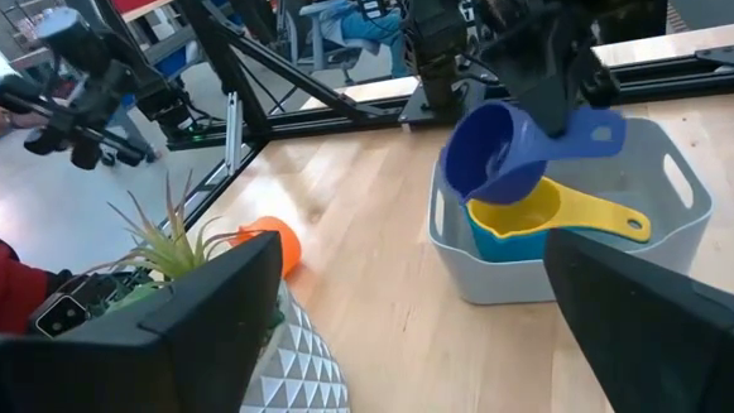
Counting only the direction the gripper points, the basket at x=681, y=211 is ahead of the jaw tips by 18.9 cm.
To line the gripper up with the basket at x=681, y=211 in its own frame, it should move 22.5 cm right and 7.2 cm down.
